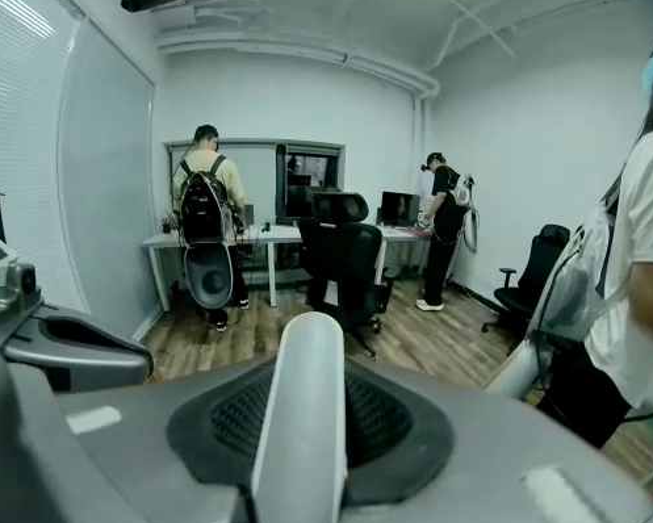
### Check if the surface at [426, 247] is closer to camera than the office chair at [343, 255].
no

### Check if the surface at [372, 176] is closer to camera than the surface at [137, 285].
no

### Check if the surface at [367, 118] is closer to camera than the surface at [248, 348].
no

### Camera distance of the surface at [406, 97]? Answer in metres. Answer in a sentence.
Relative to the camera, the surface at [406, 97] sits at a depth of 2.40 metres.

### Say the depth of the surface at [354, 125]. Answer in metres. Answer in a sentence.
The surface at [354, 125] sits 2.32 metres from the camera.

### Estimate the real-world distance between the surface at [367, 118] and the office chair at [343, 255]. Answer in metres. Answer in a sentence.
A string stretched from the surface at [367, 118] to the office chair at [343, 255] would measure 2.32 metres.

